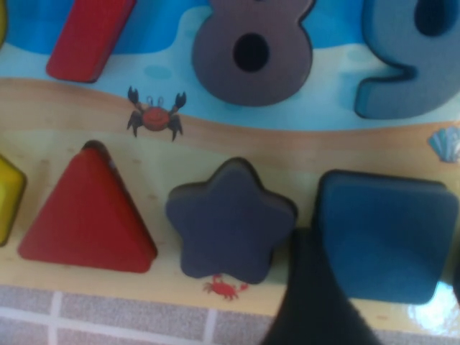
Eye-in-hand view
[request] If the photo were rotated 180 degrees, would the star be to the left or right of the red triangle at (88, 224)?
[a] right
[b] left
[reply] b
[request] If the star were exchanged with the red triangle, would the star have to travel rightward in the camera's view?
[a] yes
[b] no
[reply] b
